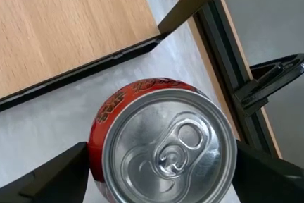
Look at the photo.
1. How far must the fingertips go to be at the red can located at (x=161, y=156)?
Close to 1.7 cm.
